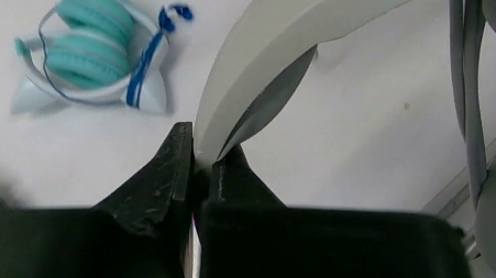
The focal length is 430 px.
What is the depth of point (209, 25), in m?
0.516
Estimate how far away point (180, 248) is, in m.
0.081
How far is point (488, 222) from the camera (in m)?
0.171
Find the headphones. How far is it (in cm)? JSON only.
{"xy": [105, 62], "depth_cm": 44.1}
